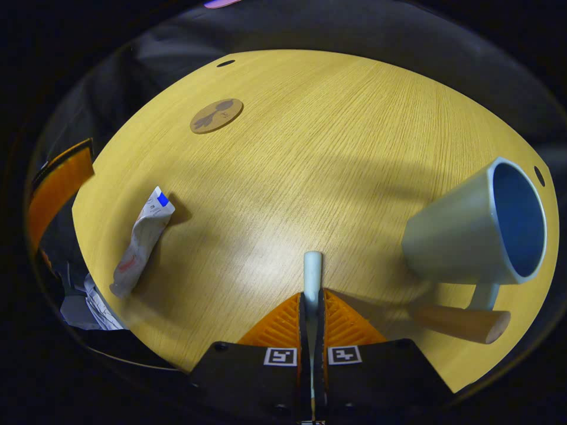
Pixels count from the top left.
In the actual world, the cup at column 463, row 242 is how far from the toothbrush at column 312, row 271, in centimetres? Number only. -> 11.0
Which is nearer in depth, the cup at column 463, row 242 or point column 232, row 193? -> cup at column 463, row 242
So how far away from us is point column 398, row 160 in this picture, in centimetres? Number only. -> 16.5
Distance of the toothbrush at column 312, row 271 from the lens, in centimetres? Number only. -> 14.1
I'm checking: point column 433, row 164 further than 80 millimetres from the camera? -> Yes
